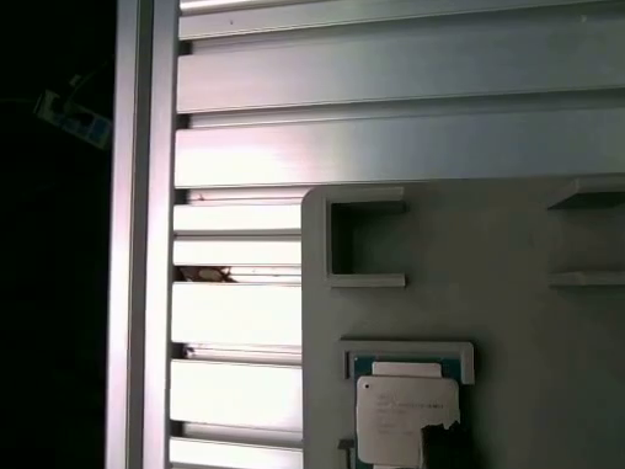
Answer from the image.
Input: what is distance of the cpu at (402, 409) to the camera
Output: In this image, the depth of the cpu at (402, 409) is roughly 7.7 inches.
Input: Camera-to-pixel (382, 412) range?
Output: The scene depth at pixel (382, 412) is 7.7 inches.
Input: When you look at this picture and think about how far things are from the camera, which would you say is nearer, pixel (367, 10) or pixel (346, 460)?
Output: From the camera's viewpoint, the closer of pixel (367, 10) and pixel (346, 460) is pixel (346, 460).
